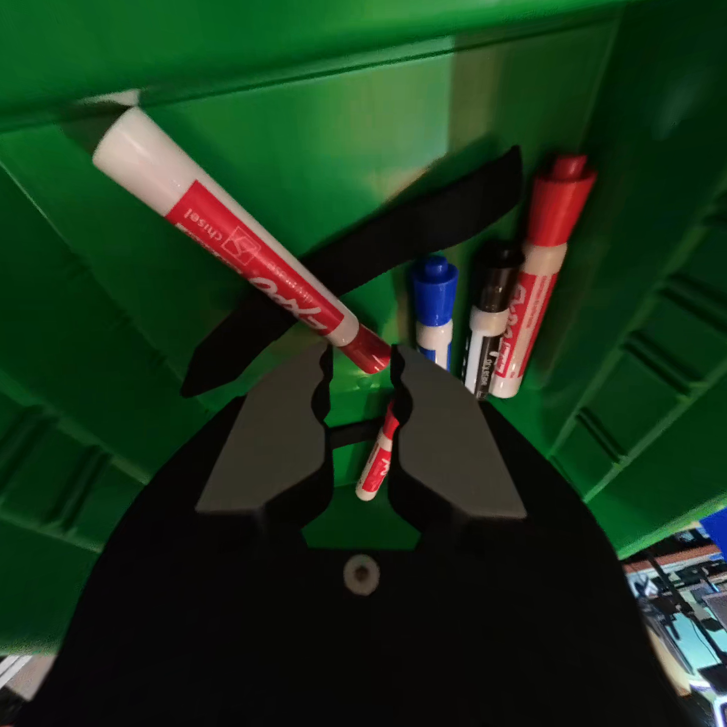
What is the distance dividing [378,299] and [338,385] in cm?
6.0

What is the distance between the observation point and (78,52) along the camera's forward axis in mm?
46

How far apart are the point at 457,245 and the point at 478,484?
0.326ft

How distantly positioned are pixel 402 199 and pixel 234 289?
0.076 m

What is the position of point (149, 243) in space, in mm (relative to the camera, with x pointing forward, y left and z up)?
(110, 77, 43)

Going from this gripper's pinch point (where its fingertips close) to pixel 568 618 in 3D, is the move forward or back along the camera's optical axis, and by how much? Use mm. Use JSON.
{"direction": "back", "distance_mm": 100}

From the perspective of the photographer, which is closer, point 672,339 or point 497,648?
point 497,648

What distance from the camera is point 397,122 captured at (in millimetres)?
97

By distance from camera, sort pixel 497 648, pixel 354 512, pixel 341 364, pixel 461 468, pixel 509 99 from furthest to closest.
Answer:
pixel 354 512
pixel 341 364
pixel 509 99
pixel 461 468
pixel 497 648

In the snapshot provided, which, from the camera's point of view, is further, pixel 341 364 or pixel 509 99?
pixel 341 364

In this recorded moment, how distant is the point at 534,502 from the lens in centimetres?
6.6

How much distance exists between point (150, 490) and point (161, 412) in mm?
84

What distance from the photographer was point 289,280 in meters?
0.106

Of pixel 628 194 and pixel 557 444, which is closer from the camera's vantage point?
pixel 628 194

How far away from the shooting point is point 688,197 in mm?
85

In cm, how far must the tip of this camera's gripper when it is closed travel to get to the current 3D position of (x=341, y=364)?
2.5

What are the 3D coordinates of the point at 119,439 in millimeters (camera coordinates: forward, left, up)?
(113, 91, -28)

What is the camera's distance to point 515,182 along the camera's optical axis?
0.350ft

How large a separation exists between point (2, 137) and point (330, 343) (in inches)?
4.42

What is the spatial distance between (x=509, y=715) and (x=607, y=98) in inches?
6.04

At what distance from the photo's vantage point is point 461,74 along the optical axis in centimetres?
9.1

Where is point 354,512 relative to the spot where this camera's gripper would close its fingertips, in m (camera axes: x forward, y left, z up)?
(0.109, 0.007, -0.132)

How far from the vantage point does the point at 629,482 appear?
13.0cm

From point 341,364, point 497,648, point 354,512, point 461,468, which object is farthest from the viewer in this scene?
point 354,512

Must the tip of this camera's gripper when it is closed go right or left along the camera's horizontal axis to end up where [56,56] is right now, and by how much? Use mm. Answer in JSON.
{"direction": "left", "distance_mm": 46}

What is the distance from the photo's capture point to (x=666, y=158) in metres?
0.087

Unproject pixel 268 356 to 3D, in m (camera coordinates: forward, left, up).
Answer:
(0.155, 0.048, 0.004)
